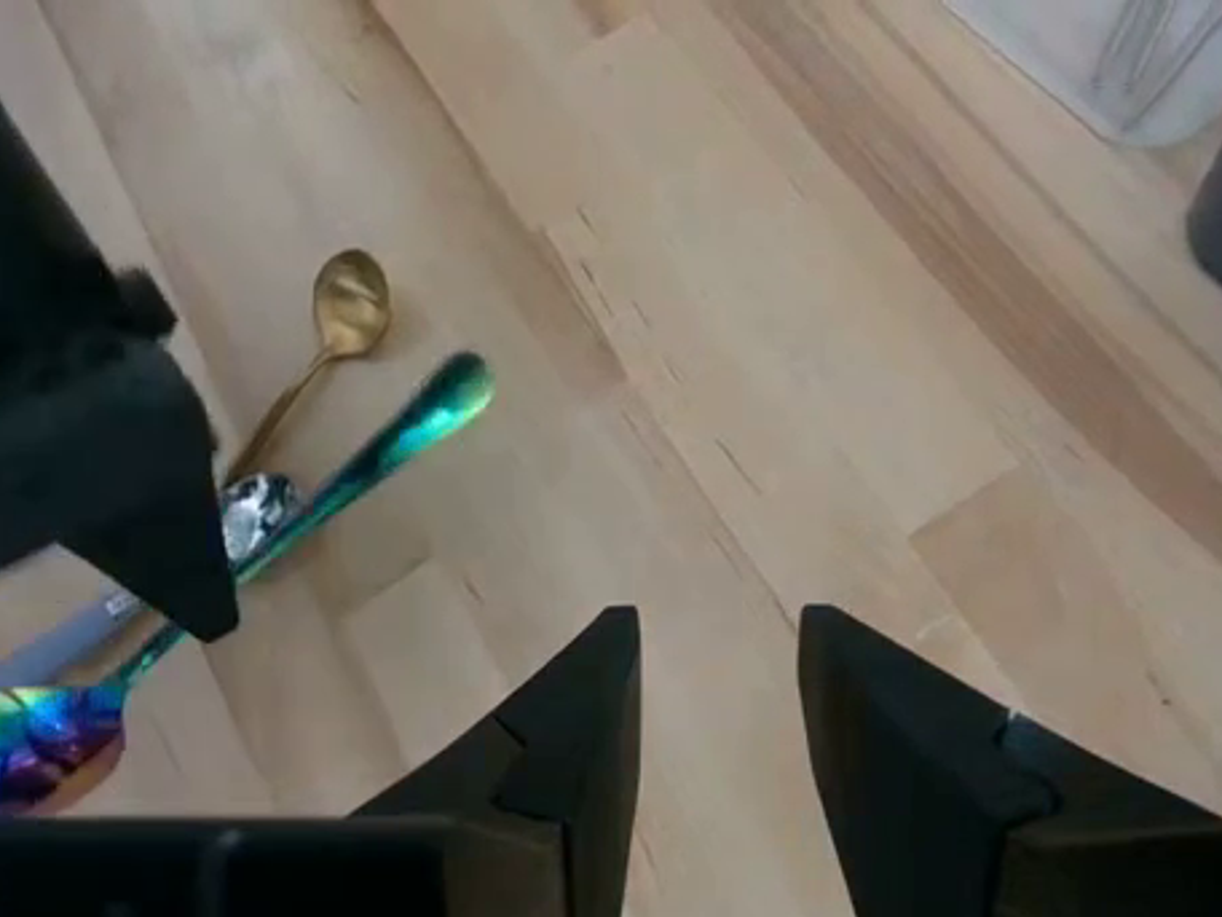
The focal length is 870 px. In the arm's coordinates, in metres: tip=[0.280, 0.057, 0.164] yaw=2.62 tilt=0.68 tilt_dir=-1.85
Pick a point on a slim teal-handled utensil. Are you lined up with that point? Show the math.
Slim teal-handled utensil: pixel (9, 754)
Spot straight below the gripper: (791, 710)
Error right in the image ≈ -0.268 m
Error up in the image ≈ -0.015 m
Image right, in the arm's axes = (cos(yaw), sin(yaw)) = (cos(2.62), sin(2.62)) = (-0.867, 0.498)
Image up, in the arm's axes = (-sin(yaw), cos(yaw)) = (-0.498, -0.867)
Move = error right · image right + error up · image up = -0.268 · (-0.867, 0.498) + (-0.015) · (-0.498, -0.867) = (0.240, -0.120) m
Target = tip + move = (0.280, 0.057) + (0.240, -0.120) = (0.520, -0.063) m
Length of the move = √(0.240² + (-0.120)²) = 0.268 m
Lined up (within 0.02 m)? 0.268 ≥ 0.02, so no
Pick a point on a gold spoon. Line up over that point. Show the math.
Gold spoon: pixel (349, 290)
Spot straight below the gripper: (791, 710)
Error right in the image ≈ -0.157 m
Error up in the image ≈ 0.153 m
Image right, in the arm's axes = (cos(yaw), sin(yaw)) = (cos(2.62), sin(2.62)) = (-0.867, 0.498)
Image up, in the arm's axes = (-sin(yaw), cos(yaw)) = (-0.498, -0.867)
Move = error right · image right + error up · image up = -0.157 · (-0.867, 0.498) + 0.153 · (-0.498, -0.867) = (0.060, -0.211) m
Target = tip + move = (0.280, 0.057) + (0.060, -0.211) = (0.340, -0.154) m
Length of the move = √(0.060² + (-0.211)²) = 0.219 m
Lined up already (within 0.02 m)? 0.219 ≥ 0.02, so no
